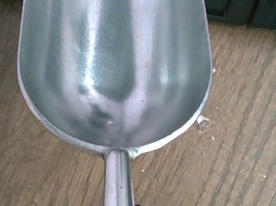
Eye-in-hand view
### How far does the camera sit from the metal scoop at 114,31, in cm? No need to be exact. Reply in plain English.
The distance from the camera to the metal scoop at 114,31 is 11 centimetres.

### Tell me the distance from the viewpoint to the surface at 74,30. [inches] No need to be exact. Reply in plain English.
The depth of the surface at 74,30 is 4 inches.

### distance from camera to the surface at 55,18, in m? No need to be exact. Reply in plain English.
The surface at 55,18 is at a depth of 0.11 metres.

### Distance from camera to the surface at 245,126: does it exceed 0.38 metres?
No.

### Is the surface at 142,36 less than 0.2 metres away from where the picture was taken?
Yes.

